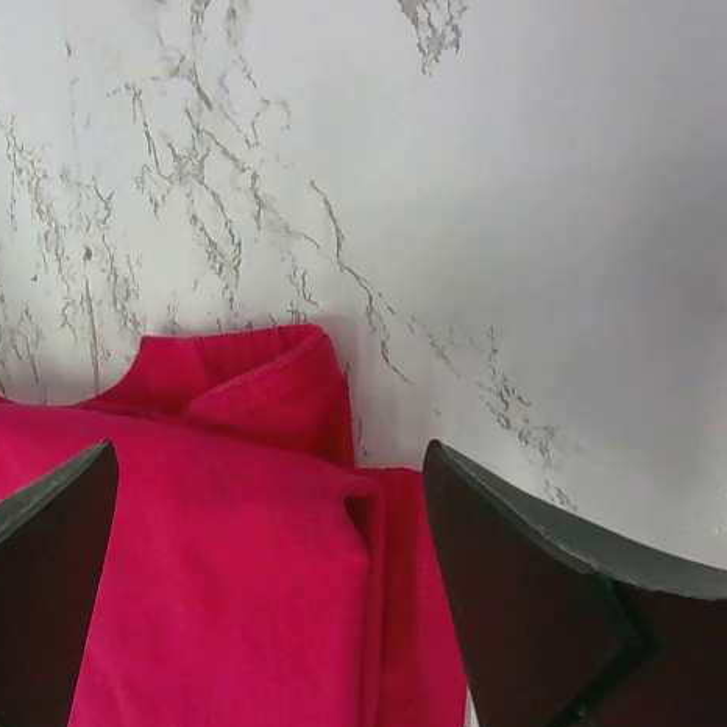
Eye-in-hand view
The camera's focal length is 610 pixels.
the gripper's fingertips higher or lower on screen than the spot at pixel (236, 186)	lower
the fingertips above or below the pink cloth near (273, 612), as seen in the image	above
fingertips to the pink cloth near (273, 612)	0.060 m
